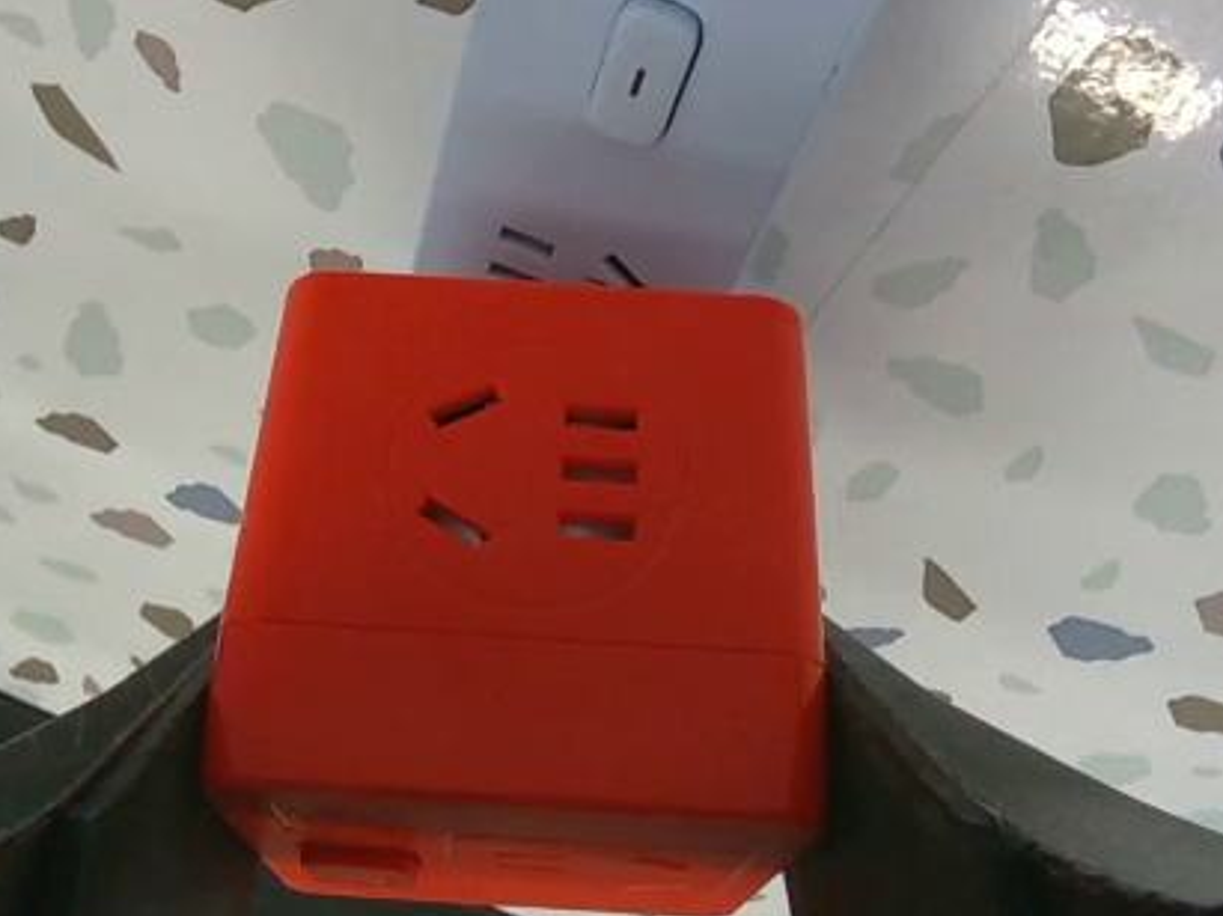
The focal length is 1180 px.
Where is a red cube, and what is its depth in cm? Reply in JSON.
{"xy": [525, 649], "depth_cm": 11.3}
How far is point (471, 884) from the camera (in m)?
0.133
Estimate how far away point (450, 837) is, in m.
0.118
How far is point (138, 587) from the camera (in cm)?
30.1
